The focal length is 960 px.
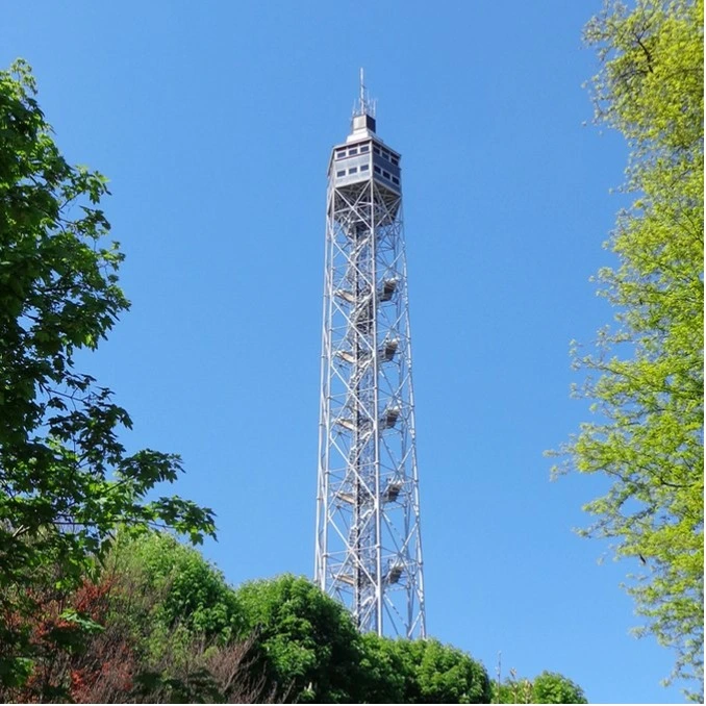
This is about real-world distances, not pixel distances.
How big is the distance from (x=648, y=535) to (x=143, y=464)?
20.0 ft

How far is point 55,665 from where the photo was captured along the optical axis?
1281cm

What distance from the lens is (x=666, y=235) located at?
37.7ft

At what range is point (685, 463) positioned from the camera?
11312 millimetres

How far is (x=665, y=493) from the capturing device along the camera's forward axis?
11461mm

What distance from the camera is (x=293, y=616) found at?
26500 mm

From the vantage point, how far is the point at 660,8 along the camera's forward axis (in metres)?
11.4

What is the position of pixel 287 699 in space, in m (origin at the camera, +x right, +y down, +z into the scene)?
(-1.69, 8.97, 24.84)

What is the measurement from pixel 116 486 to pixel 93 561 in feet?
3.48

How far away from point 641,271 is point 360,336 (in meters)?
35.3

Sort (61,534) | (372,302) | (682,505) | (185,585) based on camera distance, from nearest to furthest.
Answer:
(61,534)
(682,505)
(185,585)
(372,302)

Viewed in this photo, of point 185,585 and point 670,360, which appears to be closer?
point 670,360

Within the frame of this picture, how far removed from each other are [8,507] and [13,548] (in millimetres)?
918

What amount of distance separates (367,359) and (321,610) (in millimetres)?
20753

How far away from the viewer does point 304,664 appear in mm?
25141

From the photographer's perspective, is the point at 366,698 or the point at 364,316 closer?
the point at 366,698

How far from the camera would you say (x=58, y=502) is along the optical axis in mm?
9055

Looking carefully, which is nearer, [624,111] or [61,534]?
[61,534]

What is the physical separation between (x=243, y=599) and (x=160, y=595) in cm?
936

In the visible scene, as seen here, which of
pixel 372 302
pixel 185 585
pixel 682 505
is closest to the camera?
pixel 682 505

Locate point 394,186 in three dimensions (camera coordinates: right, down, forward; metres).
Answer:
(2.15, -8.69, 50.16)

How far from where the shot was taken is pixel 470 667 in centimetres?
3272

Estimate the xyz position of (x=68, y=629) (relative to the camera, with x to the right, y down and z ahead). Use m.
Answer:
(-2.58, 2.50, 8.69)
